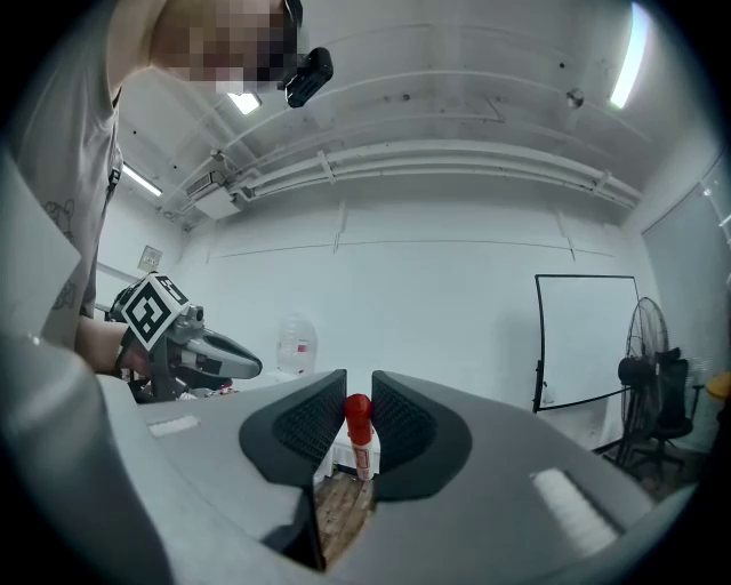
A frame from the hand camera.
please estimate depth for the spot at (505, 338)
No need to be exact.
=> About 4 ft
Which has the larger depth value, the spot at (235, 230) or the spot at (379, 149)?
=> The spot at (235, 230)
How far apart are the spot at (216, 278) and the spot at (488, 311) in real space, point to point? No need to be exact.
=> About 11 ft
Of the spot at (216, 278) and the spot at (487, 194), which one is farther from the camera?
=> The spot at (216, 278)
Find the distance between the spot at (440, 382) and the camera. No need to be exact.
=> About 4 ft
